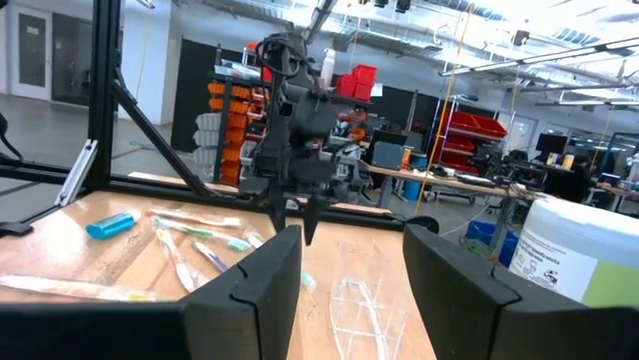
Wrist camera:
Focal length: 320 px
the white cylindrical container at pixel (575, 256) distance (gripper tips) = 26.8 centimeters
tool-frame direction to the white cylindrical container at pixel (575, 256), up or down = down
